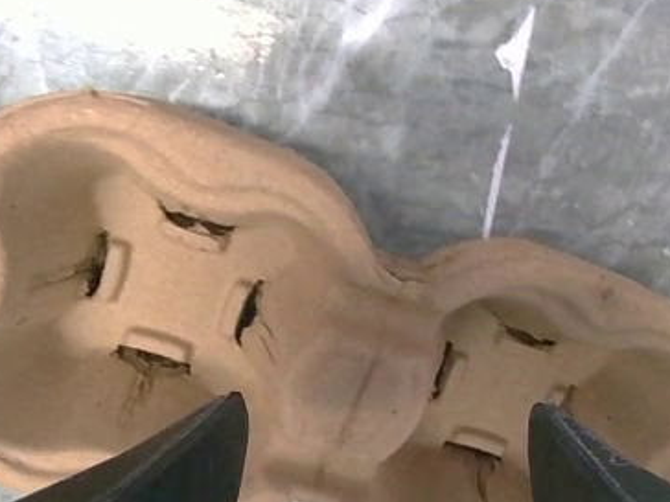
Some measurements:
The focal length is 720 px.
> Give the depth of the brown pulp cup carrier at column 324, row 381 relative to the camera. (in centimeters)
18.8 cm
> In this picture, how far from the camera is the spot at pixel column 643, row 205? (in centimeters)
24.9 cm
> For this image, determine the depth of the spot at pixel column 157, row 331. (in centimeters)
22.5 cm
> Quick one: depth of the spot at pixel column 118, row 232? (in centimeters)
21.8 cm
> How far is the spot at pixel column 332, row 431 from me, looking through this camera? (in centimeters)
19.1 cm
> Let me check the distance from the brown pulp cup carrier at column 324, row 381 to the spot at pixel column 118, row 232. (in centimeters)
7.7 cm
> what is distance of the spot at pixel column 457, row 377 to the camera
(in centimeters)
23.3 cm
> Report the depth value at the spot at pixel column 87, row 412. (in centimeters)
20.3 cm
